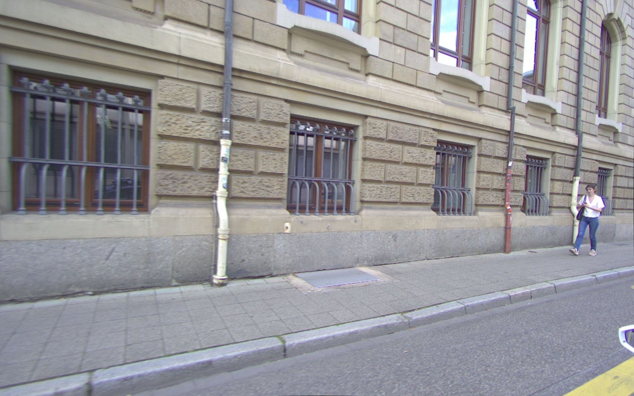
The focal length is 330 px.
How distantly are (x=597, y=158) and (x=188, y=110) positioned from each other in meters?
13.3

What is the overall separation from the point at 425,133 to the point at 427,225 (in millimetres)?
1859

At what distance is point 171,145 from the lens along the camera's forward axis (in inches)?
174

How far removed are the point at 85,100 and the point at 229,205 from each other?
2223 mm

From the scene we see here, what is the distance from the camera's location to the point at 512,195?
866cm

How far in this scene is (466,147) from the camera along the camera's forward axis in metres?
7.87

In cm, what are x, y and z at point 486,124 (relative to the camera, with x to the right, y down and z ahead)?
(405, -176, 786)

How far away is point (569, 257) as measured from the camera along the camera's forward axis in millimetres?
7702

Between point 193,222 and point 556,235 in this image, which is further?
point 556,235

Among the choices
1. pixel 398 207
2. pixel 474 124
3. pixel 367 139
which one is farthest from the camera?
pixel 474 124

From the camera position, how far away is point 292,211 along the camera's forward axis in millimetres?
5403

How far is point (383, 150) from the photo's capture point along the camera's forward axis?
20.6 feet

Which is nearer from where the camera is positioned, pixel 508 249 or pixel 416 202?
pixel 416 202

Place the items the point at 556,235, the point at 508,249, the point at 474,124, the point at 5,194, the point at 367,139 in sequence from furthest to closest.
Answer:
the point at 556,235 > the point at 508,249 > the point at 474,124 > the point at 367,139 > the point at 5,194

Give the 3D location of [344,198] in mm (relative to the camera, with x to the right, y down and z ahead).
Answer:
(490, -40, 6326)

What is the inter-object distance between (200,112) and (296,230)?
2244 millimetres

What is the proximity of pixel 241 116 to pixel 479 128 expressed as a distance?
5.81m

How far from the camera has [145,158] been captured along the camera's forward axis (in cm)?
457

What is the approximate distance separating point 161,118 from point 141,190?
1035mm

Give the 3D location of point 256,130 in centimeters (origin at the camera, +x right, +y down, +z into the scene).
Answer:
(-97, -104, 501)

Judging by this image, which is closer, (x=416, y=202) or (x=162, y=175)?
(x=162, y=175)

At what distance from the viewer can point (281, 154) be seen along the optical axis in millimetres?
5245

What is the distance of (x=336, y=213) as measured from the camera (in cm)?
576
